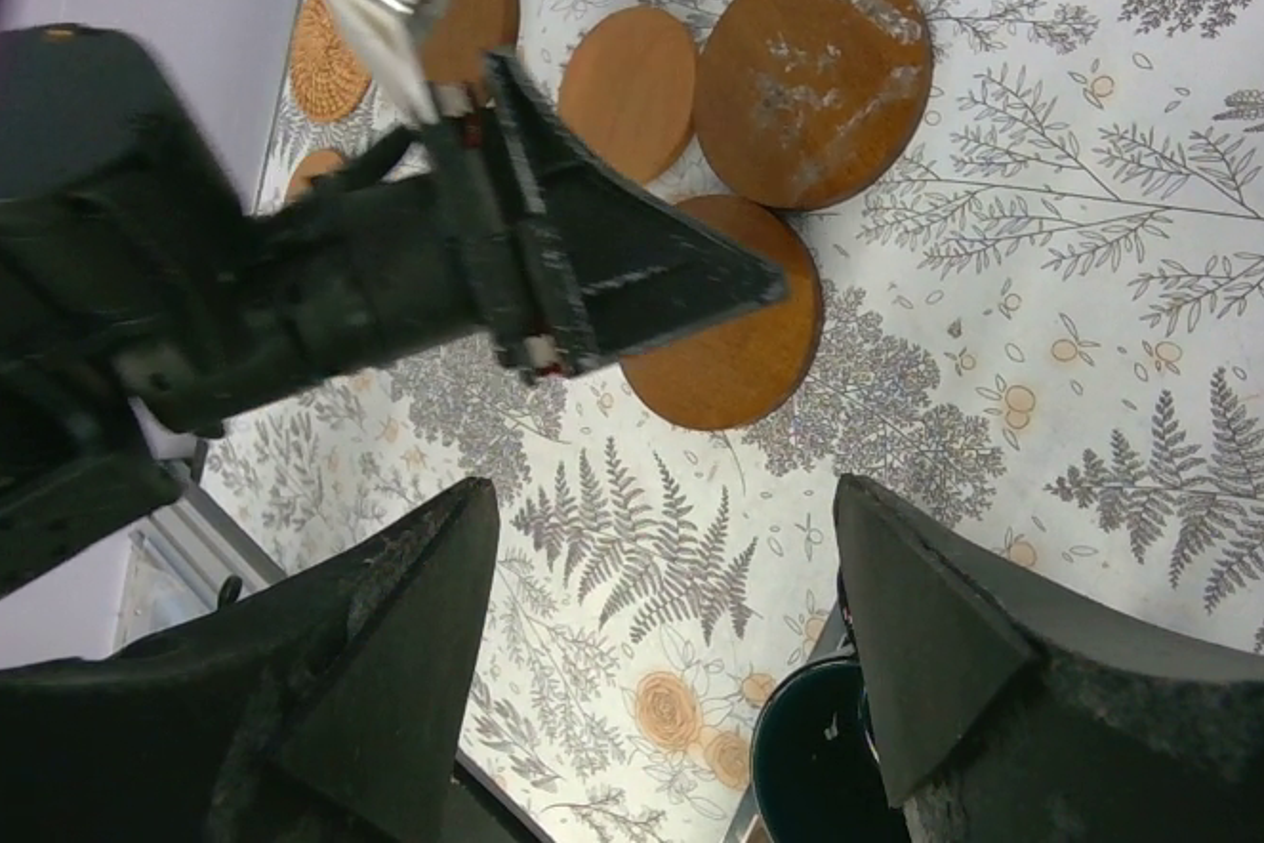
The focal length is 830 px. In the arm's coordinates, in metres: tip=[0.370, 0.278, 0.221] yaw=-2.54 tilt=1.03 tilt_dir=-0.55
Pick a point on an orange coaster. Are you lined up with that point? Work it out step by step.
Orange coaster: pixel (630, 71)
Going straight down, the gripper lands at: (981, 449)
Error right in the image: about -0.163 m
Error up in the image: about 0.187 m
Image right, in the arm's axes = (cos(yaw), sin(yaw)) = (cos(-2.54), sin(-2.54)) = (-0.824, -0.566)
Image up, in the arm's axes = (-sin(yaw), cos(yaw)) = (0.566, -0.824)
Move = error right * image right + error up * image up = -0.163 * (-0.824, -0.566) + 0.187 * (0.566, -0.824) = (0.240, -0.062) m
New position = tip + move = (0.370, 0.278) + (0.240, -0.062) = (0.610, 0.216) m
Length of the move = sqrt(0.240^2 + (-0.062)^2) = 0.248 m
Lined up (within 0.02 m)? 0.248 >= 0.02, so no
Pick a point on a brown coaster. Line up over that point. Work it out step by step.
Brown coaster: pixel (815, 60)
Going straight down, the gripper lands at: (981, 449)
Error right in the image: about -0.061 m
Error up in the image: about 0.166 m
Image right, in the arm's axes = (cos(yaw), sin(yaw)) = (cos(-2.54), sin(-2.54)) = (-0.824, -0.566)
Image up, in the arm's axes = (-sin(yaw), cos(yaw)) = (0.566, -0.824)
Move = error right * image right + error up * image up = -0.061 * (-0.824, -0.566) + 0.166 * (0.566, -0.824) = (0.144, -0.102) m
New position = tip + move = (0.370, 0.278) + (0.144, -0.102) = (0.514, 0.176) m
Length of the move = sqrt(0.144^2 + (-0.102)^2) = 0.176 m
Lined up before the move (within 0.02 m)? 0.176 >= 0.02, so no
